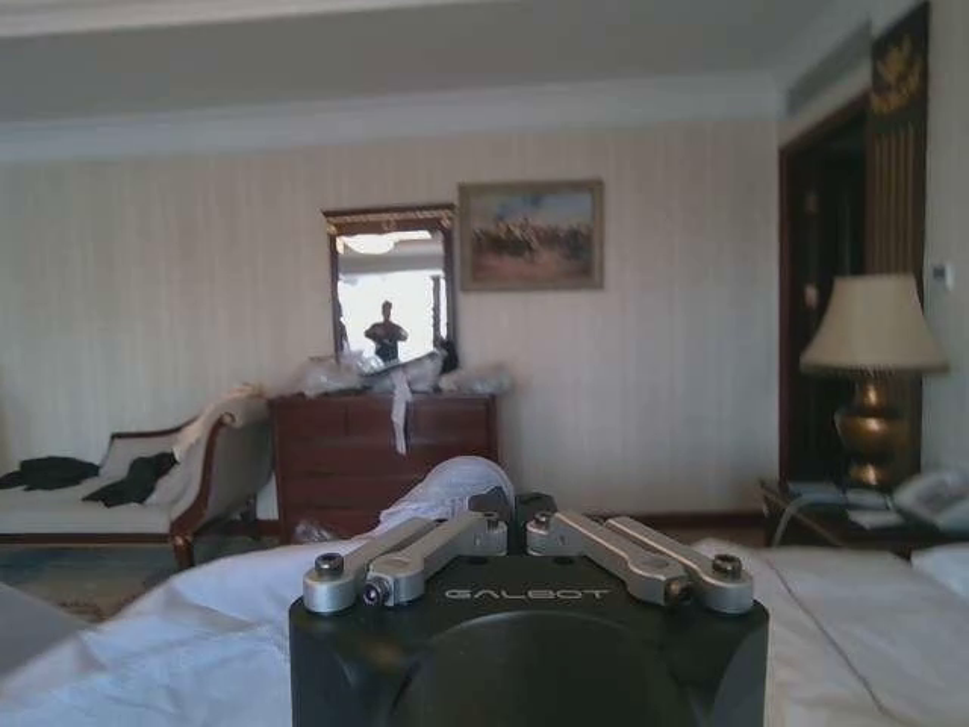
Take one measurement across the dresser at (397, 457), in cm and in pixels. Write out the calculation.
Actual size ≈ 116.6 cm
Opposite edges: (274, 470), (497, 448)
Size in the image = √((497 − 274)² + (470 − 448)²) = 224 px
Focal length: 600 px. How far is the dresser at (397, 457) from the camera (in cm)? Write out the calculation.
Distance from the camera = focal length × actual size ÷ size in the image = 600 × 116.6 ÷ 224 = 312.3 cm
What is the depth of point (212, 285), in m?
3.53
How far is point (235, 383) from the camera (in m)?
3.57
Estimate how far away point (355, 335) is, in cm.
344.1
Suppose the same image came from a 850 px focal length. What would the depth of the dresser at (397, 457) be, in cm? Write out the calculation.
Distance from the camera = focal length × actual size ÷ size in the image = 850 × 116.6 ÷ 224 = 442.5 cm
